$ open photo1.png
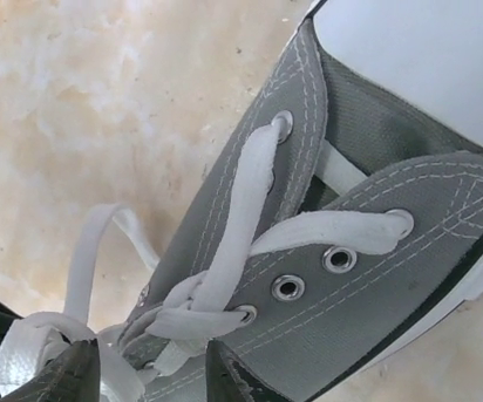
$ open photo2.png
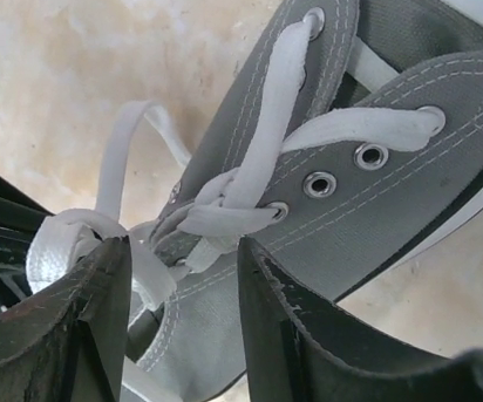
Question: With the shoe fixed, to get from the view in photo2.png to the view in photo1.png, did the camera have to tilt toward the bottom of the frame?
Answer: no

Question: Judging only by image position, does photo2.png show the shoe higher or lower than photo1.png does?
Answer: higher

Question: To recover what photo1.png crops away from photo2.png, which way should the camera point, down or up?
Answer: down

